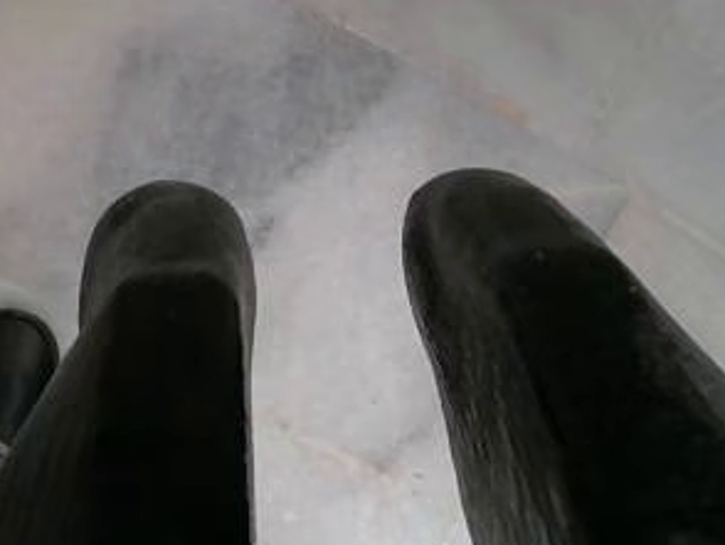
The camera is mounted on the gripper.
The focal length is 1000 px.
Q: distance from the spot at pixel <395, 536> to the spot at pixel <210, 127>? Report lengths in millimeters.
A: Around 299 millimetres
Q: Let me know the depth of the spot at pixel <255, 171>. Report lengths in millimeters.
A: Around 646 millimetres
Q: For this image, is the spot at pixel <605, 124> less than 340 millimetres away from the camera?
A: No
